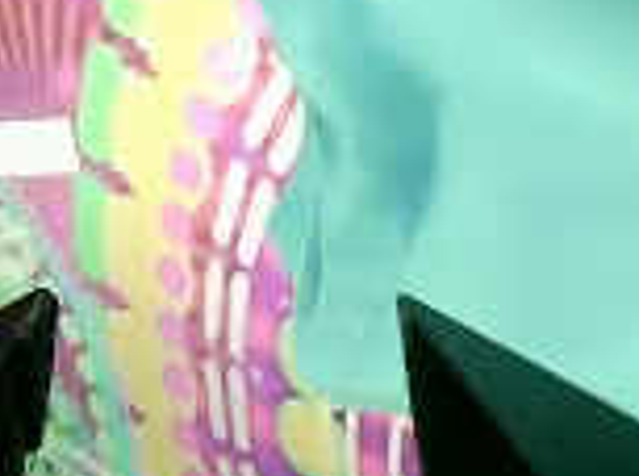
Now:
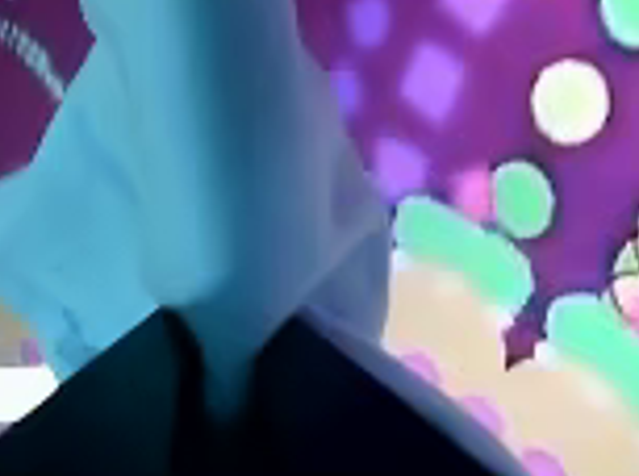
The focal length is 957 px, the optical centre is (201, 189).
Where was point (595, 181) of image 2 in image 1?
out of view
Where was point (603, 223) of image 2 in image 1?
out of view
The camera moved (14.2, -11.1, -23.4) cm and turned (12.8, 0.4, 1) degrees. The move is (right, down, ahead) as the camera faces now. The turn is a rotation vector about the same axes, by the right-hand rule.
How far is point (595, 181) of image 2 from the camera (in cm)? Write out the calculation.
Same point in image 1: out of view, so can't triangulate
Depth: about 28.3 cm
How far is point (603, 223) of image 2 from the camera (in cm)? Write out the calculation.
Same point in image 1: out of view, so can't triangulate
Depth: about 28.4 cm
